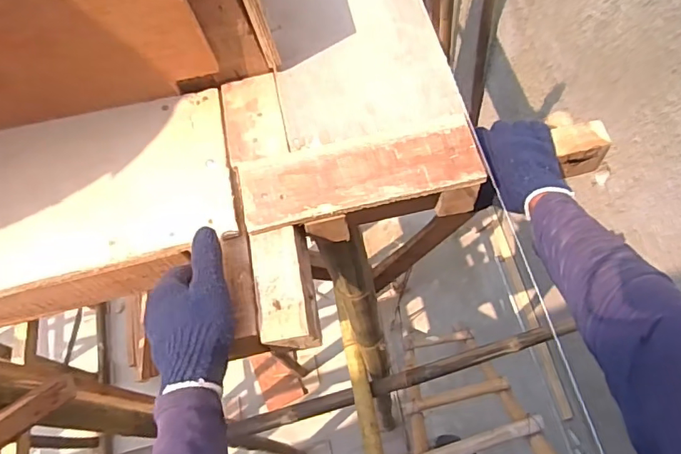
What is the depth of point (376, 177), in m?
0.528
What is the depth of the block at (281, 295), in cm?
50.8
